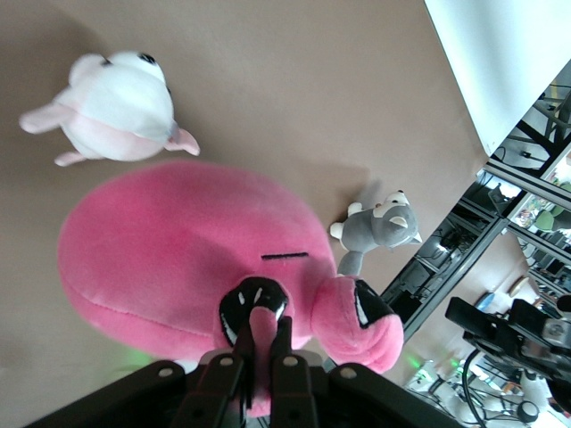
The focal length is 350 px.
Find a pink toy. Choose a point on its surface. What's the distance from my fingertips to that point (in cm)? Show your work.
Where the fingertips would meet: at (266, 348), depth ~ 16.4 cm
Pink toy: at (181, 251), depth ~ 19.6 cm
Ahead = object depth - fingertip depth = 19.6 - 16.4 = 3.2 cm
Right of the fingertips ~ -5.0 cm
Down from the fingertips ~ -4.3 cm
Total distance = sqrt(ahead**2 + right**2 + down**2) = sqrt(3.2**2 + (-5.0)**2 + (-4.3)**2) = 7.3 cm
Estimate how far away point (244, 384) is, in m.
0.119
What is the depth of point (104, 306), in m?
0.186
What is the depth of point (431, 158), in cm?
95.3
